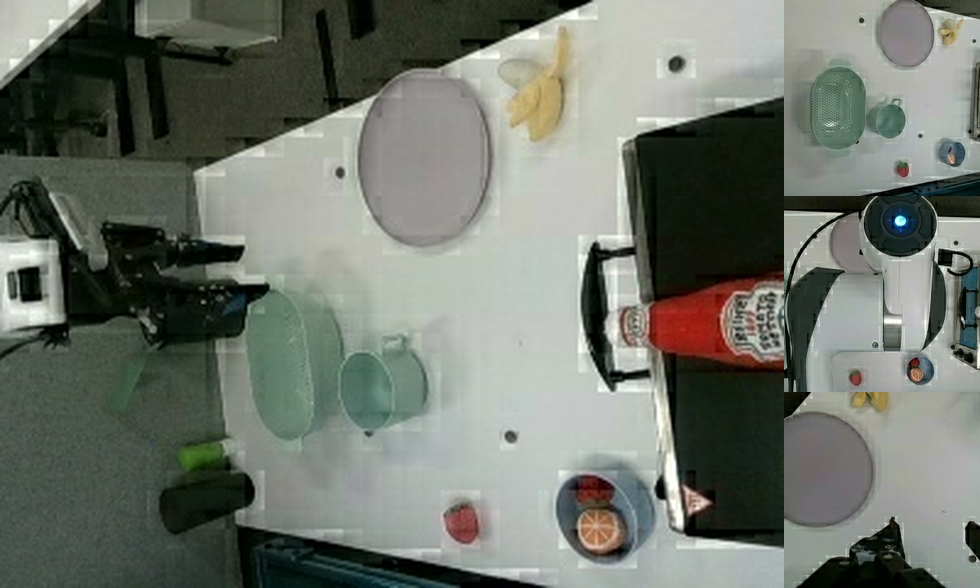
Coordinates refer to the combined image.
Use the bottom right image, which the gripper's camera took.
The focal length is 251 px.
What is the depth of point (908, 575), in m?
0.088
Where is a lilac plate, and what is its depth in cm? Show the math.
Position in the image: (813, 469)
Opposite edges: (815, 412), (815, 526)
Apparent size = 526 - 412 = 114 px
Actual size ≈ 23.4 cm
Depth = focal length * actual size / apparent size = 251 * 23.4 / 114 = 51.5 cm
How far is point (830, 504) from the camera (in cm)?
51.8
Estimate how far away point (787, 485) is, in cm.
51.1
